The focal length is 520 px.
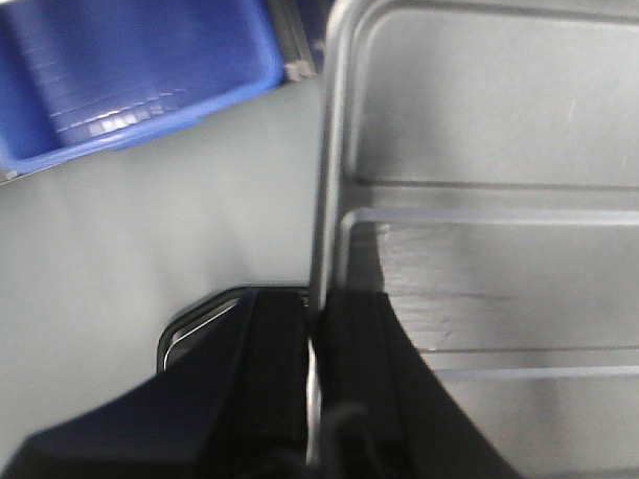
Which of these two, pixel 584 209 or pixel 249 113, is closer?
pixel 584 209

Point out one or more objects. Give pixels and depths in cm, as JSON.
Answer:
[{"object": "tray", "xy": [506, 124], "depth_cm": 13.2}]

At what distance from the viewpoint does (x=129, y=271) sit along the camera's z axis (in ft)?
3.017

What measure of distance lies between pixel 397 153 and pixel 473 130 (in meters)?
0.020

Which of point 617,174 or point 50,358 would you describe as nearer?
point 617,174

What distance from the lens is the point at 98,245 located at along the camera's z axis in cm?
96.4

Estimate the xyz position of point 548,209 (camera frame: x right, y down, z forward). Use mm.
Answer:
(63, -8, 145)

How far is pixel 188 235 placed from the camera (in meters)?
0.945

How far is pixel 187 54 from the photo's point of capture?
798 mm

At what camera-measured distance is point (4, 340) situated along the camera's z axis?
0.970 metres

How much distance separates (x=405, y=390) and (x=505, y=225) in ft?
0.250

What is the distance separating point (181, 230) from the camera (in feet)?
3.097

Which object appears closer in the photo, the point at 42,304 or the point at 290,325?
the point at 290,325

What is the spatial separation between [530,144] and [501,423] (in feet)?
0.278

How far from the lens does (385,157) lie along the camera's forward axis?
127mm

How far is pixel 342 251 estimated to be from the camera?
0.129 metres

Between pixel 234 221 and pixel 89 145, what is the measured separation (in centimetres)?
39.4

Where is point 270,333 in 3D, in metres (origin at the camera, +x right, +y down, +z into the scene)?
(-0.009, 0.018, 0.099)
